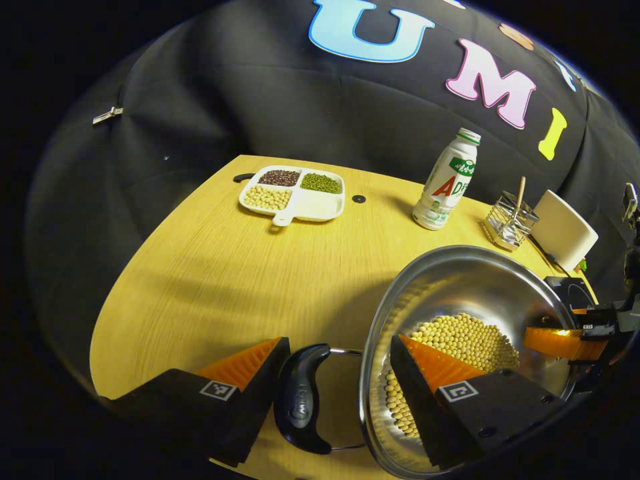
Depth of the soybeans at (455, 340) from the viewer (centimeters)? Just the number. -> 17.2
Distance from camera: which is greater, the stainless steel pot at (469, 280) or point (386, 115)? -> point (386, 115)
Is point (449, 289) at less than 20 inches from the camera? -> Yes
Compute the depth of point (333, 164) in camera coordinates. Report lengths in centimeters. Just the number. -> 52.4
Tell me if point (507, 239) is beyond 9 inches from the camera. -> Yes
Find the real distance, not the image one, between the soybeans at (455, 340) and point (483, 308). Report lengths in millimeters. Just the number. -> 68
